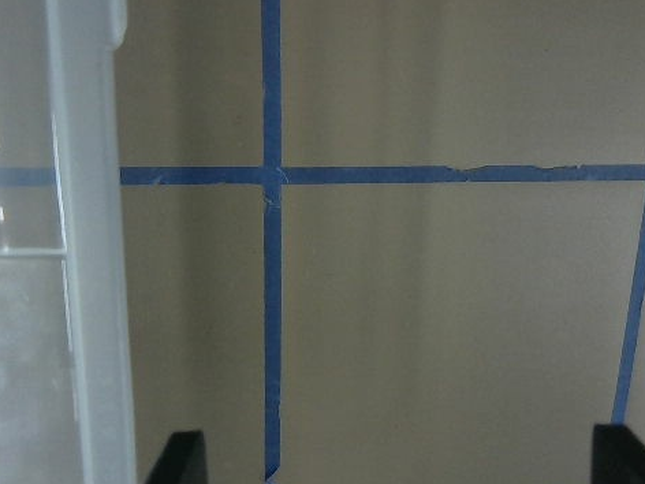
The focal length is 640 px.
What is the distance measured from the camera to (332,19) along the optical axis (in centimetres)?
33.8

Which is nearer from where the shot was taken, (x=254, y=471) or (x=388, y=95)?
(x=388, y=95)

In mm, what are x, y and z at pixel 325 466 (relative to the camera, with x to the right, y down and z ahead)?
(2, 147, 425)

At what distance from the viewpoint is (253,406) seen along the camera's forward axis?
15.92 inches

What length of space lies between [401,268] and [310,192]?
0.074 m

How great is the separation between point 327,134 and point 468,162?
8.6cm

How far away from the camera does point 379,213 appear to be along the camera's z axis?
375mm

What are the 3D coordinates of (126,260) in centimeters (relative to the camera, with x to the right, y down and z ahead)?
(-11.1, 1.0, 36.5)

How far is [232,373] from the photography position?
1.297 ft

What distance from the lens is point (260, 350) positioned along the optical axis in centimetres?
39.3

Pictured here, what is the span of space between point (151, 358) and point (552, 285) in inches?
9.99

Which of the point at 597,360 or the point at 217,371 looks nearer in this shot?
the point at 217,371

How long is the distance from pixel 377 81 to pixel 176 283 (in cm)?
16.3

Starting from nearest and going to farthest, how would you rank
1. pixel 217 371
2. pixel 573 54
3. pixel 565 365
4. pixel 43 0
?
pixel 43 0 < pixel 573 54 < pixel 217 371 < pixel 565 365

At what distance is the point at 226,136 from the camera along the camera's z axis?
0.350m

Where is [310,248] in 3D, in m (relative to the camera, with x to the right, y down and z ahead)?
(-0.007, 0.004, 0.377)

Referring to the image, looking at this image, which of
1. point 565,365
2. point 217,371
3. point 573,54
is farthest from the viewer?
point 565,365

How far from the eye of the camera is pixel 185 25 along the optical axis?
1.082 feet

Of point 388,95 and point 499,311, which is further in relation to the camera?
point 499,311

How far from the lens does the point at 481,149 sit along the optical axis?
1.216 ft

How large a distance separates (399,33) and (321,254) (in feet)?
0.440

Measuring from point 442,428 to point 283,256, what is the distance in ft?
0.536

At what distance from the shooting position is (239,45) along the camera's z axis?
33.6cm
